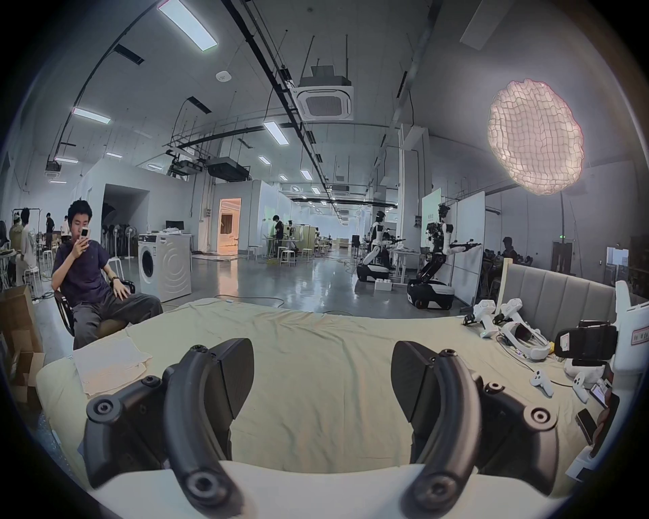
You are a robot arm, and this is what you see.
Estimate depth: pixel <311, 370>. A rough figure will do. Answer: 0.5 metres
Estimate depth: pixel <457, 129>. A rough figure will do. Answer: 4.3 metres
Estimate depth: pixel <161, 201>. A rough figure will do. Answer: 4.8 metres
Estimate depth: pixel <162, 222>. A rough figure will do. Answer: 5.0 metres
